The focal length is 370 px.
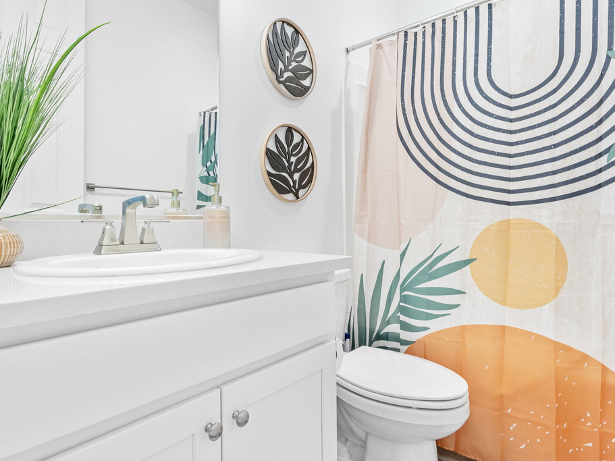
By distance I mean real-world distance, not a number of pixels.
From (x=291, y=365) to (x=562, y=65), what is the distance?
131cm

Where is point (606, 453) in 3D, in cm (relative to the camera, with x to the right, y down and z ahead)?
(94, 71, 119)

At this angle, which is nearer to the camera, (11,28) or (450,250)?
(11,28)

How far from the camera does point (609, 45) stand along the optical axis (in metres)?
1.18

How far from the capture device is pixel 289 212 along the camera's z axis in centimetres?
147

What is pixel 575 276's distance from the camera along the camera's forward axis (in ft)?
4.04

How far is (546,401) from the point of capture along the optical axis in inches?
49.8

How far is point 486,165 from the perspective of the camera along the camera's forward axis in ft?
4.51

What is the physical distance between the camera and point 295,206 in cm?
150

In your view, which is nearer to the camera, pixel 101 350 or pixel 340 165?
pixel 101 350

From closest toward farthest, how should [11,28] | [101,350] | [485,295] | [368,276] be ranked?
[101,350]
[11,28]
[485,295]
[368,276]

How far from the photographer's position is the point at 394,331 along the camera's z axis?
1580 millimetres

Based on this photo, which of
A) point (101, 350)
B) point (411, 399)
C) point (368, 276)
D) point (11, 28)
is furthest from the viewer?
point (368, 276)

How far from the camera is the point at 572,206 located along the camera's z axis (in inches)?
48.6

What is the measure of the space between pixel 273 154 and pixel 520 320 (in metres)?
1.07

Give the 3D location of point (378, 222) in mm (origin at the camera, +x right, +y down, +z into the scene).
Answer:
(306, -35, 1605)

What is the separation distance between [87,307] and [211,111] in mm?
847

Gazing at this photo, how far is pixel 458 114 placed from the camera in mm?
1432

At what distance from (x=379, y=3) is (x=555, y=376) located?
195 cm

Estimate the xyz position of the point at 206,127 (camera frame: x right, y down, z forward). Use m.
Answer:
(-0.32, -0.33, 1.15)

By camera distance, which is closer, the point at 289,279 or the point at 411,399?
the point at 289,279

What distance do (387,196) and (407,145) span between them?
0.22m

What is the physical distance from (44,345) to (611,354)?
1497 millimetres
